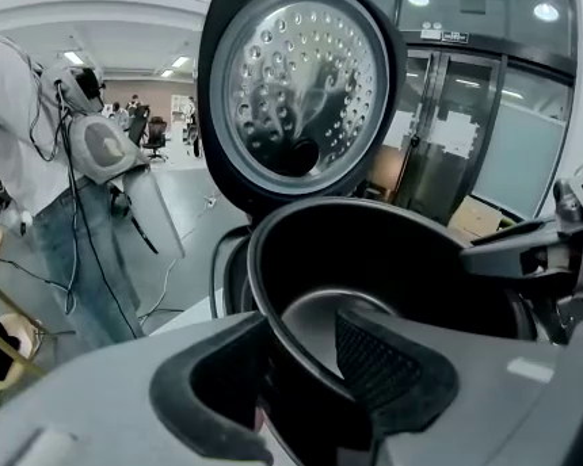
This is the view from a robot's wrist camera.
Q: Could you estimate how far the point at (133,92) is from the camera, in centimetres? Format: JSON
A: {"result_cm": 484.0}
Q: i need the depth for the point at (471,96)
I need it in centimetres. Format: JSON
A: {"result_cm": 164.9}
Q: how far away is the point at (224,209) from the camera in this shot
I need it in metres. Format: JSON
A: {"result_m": 2.276}
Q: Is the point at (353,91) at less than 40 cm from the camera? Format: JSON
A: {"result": true}
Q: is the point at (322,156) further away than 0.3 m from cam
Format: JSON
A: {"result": false}
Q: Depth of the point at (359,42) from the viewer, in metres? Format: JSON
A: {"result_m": 0.164}
